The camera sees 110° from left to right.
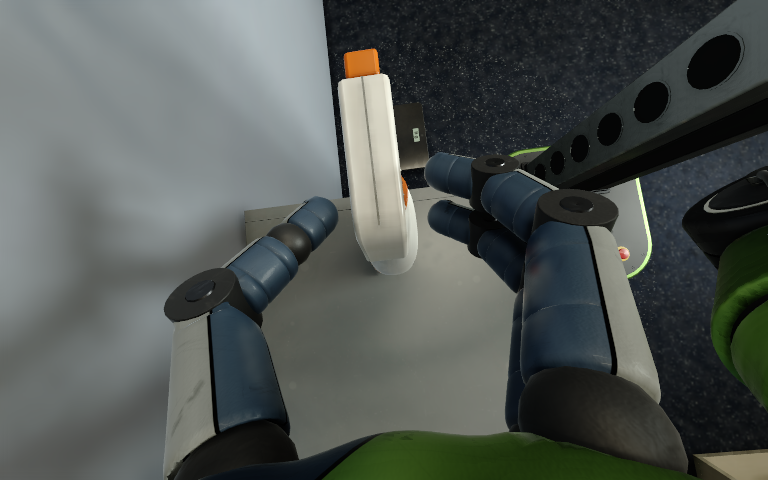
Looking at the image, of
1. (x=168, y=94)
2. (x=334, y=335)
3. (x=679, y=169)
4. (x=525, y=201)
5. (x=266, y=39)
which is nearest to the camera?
(x=525, y=201)

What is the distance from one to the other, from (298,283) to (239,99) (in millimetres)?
308

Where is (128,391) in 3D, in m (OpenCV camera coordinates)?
(-0.200, 0.119, 0.214)

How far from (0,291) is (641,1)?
204.2 centimetres

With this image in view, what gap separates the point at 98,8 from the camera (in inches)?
8.90

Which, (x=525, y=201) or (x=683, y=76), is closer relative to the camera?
(x=525, y=201)

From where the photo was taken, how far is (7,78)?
0.543 ft

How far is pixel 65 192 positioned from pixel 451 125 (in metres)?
1.249

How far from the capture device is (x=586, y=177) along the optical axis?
696 mm

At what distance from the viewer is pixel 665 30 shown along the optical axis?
119.7 centimetres

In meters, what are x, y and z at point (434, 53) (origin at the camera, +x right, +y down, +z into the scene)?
(0.232, -0.856, 1.253)

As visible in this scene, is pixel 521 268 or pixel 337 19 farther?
pixel 337 19

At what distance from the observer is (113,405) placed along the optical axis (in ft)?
0.662

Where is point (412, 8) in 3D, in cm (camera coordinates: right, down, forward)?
(13.4, -108.5, 128.0)

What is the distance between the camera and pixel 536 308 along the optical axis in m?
0.053

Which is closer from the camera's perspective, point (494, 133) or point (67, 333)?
point (67, 333)

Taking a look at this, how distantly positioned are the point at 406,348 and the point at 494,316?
4.97 inches

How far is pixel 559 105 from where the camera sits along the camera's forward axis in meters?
1.196

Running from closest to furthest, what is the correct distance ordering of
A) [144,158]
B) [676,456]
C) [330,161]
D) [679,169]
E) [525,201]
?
[676,456] < [525,201] < [144,158] < [330,161] < [679,169]

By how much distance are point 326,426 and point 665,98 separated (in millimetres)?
717

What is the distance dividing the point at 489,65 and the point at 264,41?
1.057 metres

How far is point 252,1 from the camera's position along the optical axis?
1.723 ft

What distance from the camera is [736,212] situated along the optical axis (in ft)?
0.600
